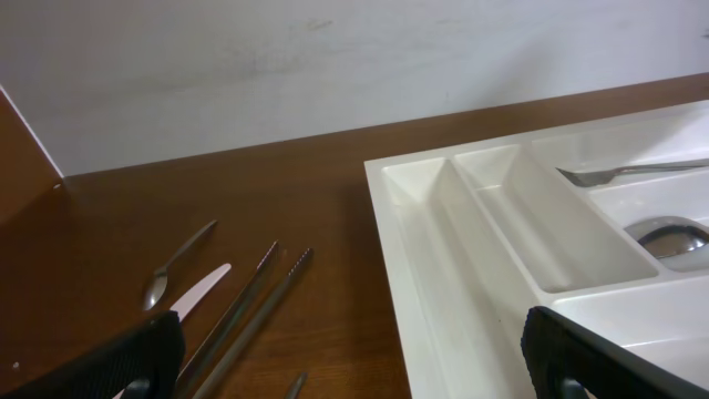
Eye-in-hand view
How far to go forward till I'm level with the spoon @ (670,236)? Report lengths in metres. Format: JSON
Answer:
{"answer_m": 0.189}
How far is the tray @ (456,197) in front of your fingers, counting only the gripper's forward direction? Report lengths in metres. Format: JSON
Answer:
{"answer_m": 0.281}
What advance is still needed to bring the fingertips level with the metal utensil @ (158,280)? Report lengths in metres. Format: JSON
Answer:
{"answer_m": 0.218}
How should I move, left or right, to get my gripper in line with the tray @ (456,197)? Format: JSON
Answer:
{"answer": "right"}
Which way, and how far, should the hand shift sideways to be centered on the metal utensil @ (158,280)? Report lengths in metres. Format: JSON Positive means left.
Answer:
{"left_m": 0.200}
